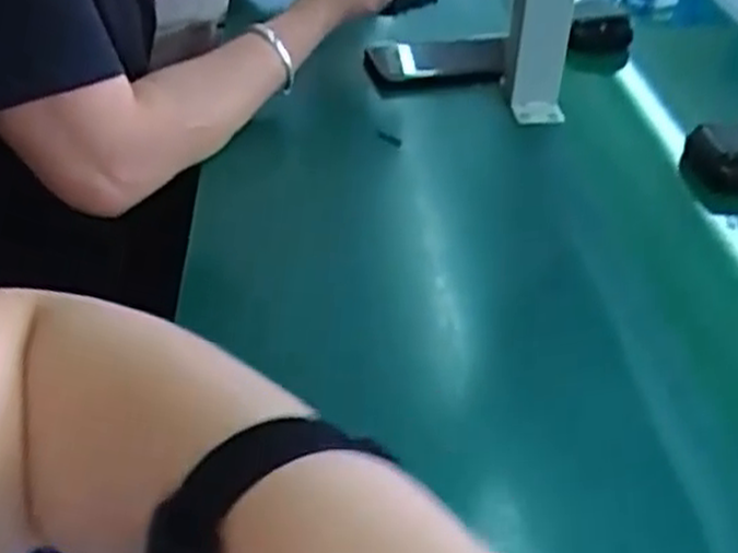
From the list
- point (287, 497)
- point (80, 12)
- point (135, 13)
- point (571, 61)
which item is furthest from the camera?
point (571, 61)

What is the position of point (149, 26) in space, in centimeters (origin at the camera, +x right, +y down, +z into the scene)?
(-17.6, -20.1, 70.2)

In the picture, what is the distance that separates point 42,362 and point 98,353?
0.070ft

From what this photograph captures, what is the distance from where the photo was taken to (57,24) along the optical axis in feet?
1.93

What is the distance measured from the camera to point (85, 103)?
1.907 ft

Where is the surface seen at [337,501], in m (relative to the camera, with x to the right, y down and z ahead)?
(-0.008, 0.059, 0.229)

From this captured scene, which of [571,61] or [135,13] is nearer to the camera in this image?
[135,13]

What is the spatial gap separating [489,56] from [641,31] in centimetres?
46.8

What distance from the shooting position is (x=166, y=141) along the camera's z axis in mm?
604

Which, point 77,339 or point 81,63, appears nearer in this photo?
point 77,339

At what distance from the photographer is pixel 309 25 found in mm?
823

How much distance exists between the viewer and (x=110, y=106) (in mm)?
587

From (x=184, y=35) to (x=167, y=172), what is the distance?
2.050 feet

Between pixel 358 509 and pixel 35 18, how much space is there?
0.49 meters

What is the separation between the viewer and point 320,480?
23.2cm

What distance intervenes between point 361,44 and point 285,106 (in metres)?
0.11

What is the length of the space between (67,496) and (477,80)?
0.61m

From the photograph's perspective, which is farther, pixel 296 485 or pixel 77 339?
pixel 77 339

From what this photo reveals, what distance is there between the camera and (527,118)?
755mm

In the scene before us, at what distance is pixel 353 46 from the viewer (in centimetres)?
82.6

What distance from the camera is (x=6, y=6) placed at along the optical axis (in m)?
0.59

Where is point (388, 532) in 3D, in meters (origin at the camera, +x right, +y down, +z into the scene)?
(0.005, 0.065, 0.223)

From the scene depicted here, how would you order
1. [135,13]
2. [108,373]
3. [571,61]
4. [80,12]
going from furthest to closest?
1. [571,61]
2. [135,13]
3. [80,12]
4. [108,373]
